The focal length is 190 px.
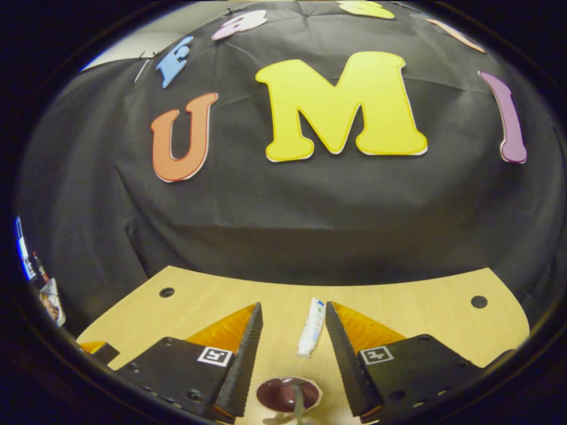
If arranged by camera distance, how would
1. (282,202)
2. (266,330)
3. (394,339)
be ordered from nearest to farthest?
(394,339), (266,330), (282,202)

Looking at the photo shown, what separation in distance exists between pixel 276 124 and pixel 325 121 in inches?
4.43

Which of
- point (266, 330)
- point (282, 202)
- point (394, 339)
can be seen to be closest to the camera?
point (394, 339)

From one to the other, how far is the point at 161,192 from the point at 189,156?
0.197m

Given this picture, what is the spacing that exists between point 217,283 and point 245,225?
0.230m

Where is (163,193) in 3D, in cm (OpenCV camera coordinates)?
(-42.7, -7.9, 56.8)

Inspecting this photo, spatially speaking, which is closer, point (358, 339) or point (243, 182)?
point (358, 339)

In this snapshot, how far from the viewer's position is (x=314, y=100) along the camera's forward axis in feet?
1.132

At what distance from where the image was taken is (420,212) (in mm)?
328

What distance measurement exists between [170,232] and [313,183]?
0.540 metres

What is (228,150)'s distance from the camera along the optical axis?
1.488ft

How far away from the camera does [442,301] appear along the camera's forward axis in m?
0.268

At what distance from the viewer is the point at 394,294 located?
348 millimetres

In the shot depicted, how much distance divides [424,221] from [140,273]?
1.129 m

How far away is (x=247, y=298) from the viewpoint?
1.397 ft

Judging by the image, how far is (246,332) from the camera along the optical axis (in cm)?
9.3

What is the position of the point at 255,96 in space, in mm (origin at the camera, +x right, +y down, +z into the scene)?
(-77, -334, 391)

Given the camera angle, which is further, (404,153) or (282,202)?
(282,202)

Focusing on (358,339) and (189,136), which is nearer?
(358,339)

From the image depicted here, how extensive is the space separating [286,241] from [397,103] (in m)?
0.452

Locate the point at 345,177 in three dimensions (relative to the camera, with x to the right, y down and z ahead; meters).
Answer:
(0.129, -0.083, 0.376)

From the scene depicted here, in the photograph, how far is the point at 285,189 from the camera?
42.9 centimetres

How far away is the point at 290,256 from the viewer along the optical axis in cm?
47.2
